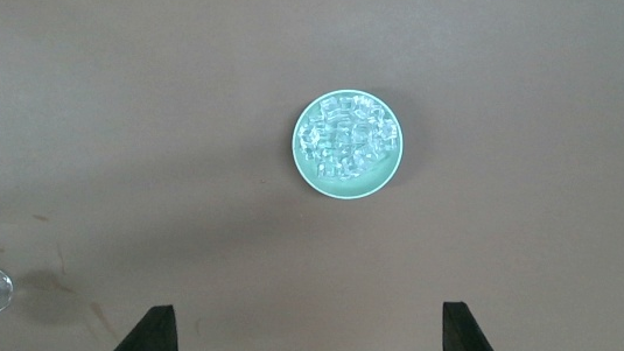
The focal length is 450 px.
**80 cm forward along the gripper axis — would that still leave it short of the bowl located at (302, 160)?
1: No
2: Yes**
1

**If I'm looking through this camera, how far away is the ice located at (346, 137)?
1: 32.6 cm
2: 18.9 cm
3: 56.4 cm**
3

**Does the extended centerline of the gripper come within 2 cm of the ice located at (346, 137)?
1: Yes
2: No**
2

